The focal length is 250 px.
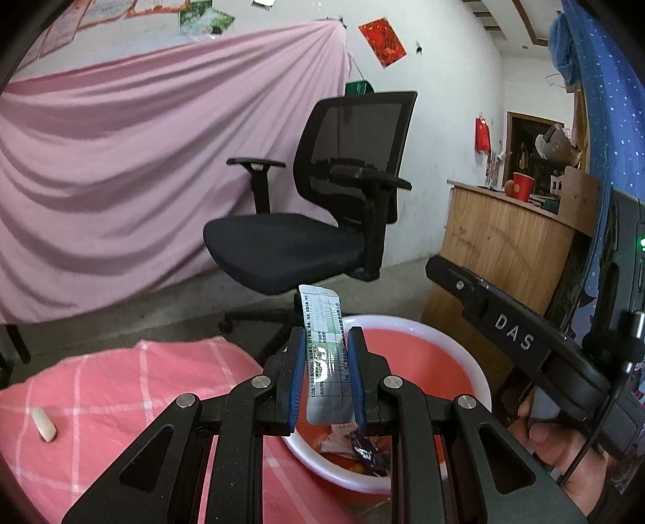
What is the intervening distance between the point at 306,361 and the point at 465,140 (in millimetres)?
2596

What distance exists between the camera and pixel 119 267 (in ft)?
2.283

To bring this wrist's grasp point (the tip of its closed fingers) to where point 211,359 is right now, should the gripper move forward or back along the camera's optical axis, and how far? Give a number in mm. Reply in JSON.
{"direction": "forward", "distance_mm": 144}

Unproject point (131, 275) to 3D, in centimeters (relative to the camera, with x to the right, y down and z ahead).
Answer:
(-73.4, 1.2, 73.5)

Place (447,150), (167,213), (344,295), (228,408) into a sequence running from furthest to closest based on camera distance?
(447,150)
(344,295)
(167,213)
(228,408)

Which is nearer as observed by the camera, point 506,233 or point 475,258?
point 506,233

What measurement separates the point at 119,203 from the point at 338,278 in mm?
1272

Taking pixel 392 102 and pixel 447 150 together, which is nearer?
pixel 392 102

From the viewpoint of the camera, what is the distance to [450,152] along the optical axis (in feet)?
5.838

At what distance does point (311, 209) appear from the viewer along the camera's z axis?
1.075m

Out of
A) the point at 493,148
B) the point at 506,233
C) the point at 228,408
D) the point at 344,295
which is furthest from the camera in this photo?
the point at 493,148

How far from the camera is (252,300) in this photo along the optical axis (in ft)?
3.966

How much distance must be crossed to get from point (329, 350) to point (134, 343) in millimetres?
1142

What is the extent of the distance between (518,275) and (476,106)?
2.469 m

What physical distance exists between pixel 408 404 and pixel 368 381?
0.74 inches

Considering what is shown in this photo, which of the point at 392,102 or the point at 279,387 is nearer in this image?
the point at 279,387

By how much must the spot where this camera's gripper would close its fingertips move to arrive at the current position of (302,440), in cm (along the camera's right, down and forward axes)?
(-2.0, 12.8, 6.9)

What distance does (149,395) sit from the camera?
0.195m

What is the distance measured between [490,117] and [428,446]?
136.67 inches

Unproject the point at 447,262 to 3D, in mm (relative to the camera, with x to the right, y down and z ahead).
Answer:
(82, -6, 149)

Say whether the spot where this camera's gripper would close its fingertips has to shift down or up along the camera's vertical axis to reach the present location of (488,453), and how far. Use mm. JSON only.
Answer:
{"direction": "down", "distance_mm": 20}

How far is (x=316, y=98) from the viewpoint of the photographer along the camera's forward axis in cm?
90.8

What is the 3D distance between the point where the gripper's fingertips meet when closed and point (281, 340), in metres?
0.751

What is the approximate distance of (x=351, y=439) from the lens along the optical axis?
16.03 inches

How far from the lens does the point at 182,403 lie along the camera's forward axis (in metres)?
0.063

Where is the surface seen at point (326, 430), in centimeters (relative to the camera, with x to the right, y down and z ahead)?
(0.6, 32.7, 43.8)

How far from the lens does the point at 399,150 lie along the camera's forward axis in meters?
0.580
